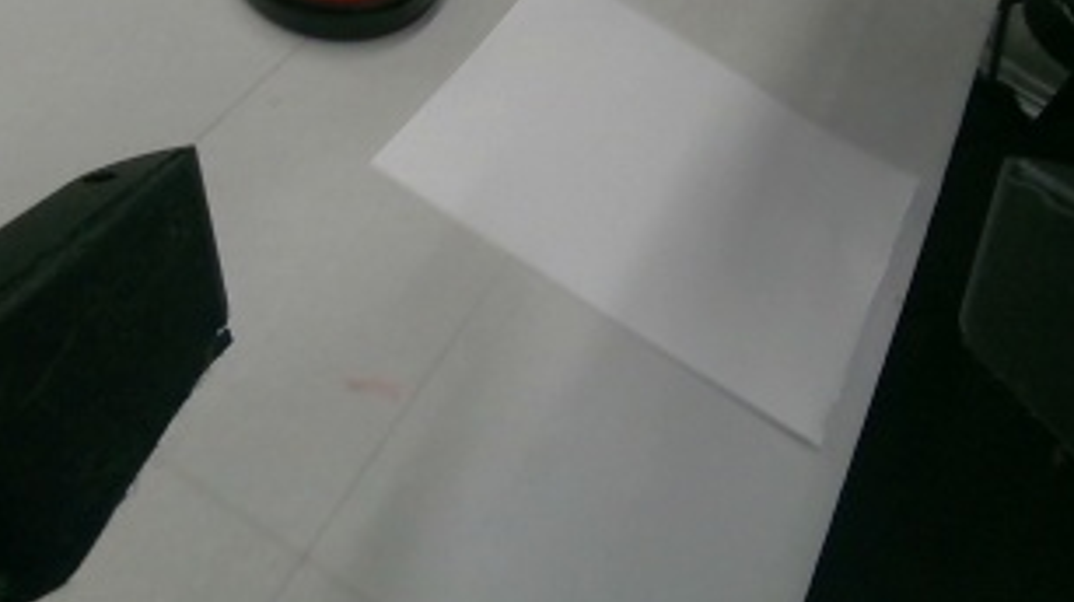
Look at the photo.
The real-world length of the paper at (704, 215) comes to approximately 14.6 cm.
